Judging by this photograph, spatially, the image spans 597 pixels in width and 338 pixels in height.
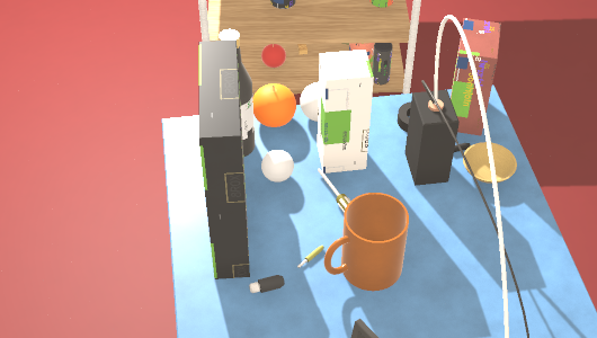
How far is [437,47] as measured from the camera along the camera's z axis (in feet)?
4.16

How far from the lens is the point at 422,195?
140.5 centimetres

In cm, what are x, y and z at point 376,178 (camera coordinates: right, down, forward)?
(12.6, 1.5, 142.9)

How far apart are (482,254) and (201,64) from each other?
505 millimetres

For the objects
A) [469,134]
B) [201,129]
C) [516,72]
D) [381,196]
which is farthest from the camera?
[516,72]

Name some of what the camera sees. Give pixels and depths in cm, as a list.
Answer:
- plug [267,284]: 127.0 cm
- box [344,109]: 133.7 cm
- bowl [481,162]: 144.7 cm
- mug [370,256]: 122.4 cm

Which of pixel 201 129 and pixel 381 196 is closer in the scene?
pixel 201 129

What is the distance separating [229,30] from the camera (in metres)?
1.31

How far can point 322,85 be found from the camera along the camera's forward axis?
4.359 feet

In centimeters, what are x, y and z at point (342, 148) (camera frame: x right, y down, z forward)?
(7.0, -3.3, 139.8)

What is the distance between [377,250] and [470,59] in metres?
0.29

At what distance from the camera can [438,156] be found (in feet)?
4.50

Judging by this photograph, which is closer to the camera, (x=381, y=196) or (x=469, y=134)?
(x=381, y=196)

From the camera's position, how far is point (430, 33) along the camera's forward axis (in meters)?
2.80

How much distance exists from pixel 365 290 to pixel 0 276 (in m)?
1.20

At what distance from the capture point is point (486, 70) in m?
1.39

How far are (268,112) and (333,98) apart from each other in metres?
0.18

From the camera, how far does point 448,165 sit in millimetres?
1391
